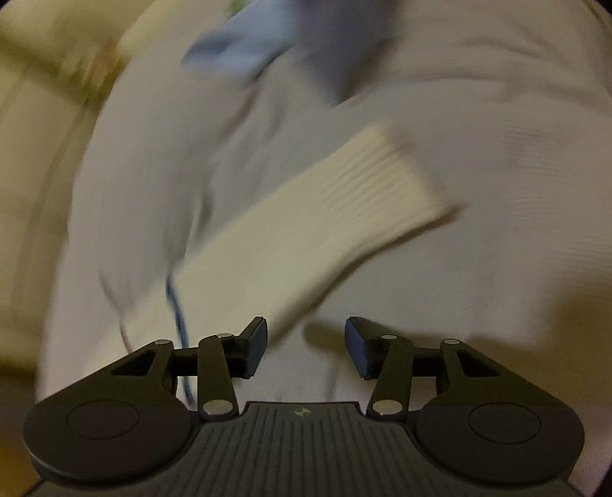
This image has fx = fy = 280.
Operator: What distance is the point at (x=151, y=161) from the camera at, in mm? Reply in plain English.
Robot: From the lens, the point at (x=151, y=161) is about 356 mm away.
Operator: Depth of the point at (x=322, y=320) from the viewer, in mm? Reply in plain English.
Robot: Seen from the camera, the point at (x=322, y=320) lies at a depth of 173 mm.
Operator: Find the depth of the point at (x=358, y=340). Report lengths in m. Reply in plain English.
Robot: Along the camera's viewing axis, the point at (x=358, y=340) is 0.11 m out.
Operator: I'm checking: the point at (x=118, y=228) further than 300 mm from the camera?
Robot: yes
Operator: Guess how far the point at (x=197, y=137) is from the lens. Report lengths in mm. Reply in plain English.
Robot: In this image, the depth of the point at (x=197, y=137) is roughly 304 mm.
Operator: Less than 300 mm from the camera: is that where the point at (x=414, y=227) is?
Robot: yes
